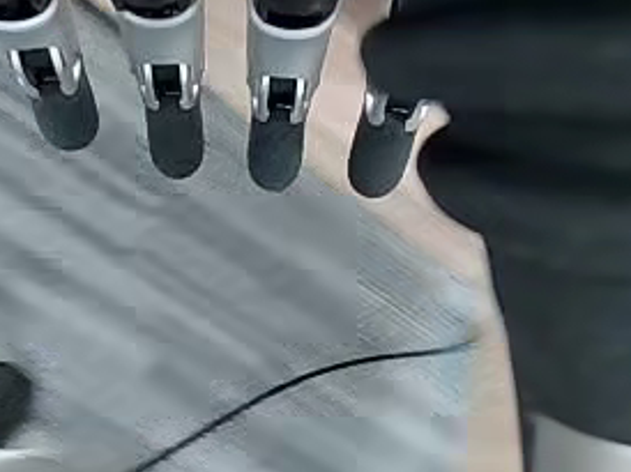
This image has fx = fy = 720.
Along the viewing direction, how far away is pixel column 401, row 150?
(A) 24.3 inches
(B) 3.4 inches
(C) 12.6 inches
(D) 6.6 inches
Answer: (D) 6.6 inches
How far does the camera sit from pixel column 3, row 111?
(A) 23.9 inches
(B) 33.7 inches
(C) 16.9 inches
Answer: (A) 23.9 inches
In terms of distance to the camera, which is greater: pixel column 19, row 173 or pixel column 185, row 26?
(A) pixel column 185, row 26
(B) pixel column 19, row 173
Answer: (B) pixel column 19, row 173
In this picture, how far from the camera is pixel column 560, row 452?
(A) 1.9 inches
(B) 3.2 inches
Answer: (B) 3.2 inches
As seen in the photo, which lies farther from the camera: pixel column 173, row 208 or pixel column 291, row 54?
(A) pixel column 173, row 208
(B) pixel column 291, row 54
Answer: (A) pixel column 173, row 208
